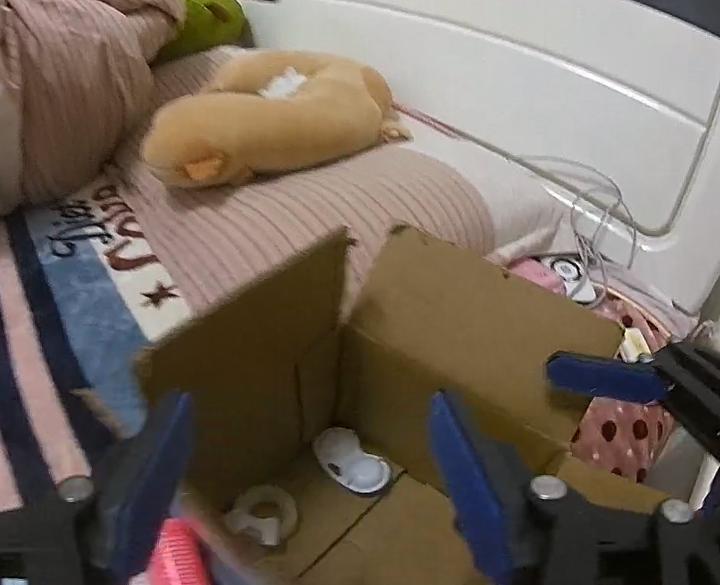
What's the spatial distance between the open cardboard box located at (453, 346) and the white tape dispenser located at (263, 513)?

0.162 meters

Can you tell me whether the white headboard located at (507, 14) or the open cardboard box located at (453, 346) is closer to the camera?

the open cardboard box

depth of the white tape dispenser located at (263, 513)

0.278 meters

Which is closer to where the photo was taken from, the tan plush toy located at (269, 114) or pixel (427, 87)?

the tan plush toy located at (269, 114)

